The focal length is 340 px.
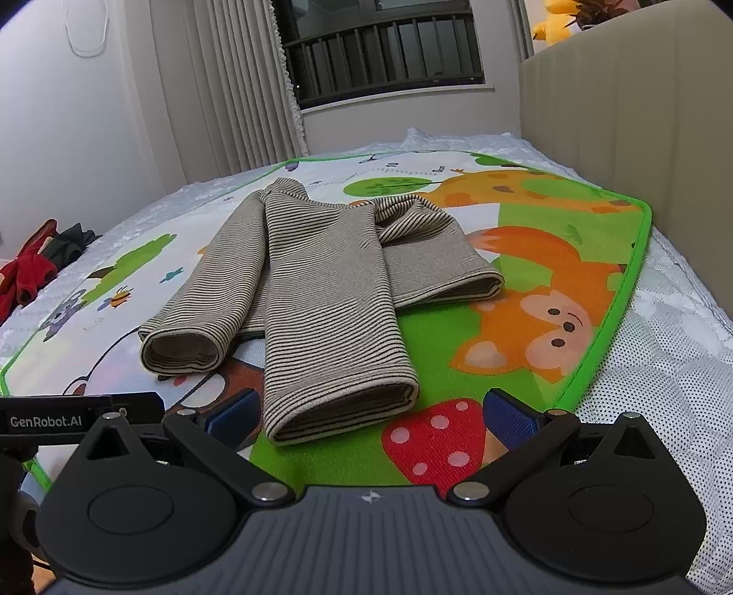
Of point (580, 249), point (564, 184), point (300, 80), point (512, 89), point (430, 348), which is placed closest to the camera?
point (430, 348)

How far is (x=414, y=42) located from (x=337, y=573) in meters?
2.441

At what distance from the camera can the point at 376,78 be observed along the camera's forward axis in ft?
6.139

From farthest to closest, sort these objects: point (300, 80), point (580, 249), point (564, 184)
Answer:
point (300, 80), point (564, 184), point (580, 249)

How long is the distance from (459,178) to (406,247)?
0.285 meters

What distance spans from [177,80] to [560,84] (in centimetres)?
227.3

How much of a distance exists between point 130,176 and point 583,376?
2.126m

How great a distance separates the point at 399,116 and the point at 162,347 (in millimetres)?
2110

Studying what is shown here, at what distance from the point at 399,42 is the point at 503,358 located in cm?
233.5

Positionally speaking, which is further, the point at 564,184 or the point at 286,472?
the point at 564,184

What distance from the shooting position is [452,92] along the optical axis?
1.734 metres

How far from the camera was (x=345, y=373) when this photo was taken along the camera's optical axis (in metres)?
0.179

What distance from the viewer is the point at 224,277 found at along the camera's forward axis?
315mm

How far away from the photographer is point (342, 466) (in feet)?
0.514

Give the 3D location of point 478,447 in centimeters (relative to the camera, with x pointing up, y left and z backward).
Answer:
(-6.5, -5.1, -15.0)

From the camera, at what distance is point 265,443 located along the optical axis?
174 mm

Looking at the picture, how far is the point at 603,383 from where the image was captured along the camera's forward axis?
160 millimetres

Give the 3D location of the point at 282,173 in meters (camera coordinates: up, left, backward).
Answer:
(0.417, 0.268, -0.939)

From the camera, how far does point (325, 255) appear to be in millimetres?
331

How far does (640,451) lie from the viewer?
0.063 m

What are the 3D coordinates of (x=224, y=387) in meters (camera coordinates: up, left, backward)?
(-0.054, 0.106, -0.225)

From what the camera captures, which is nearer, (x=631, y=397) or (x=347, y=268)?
(x=631, y=397)
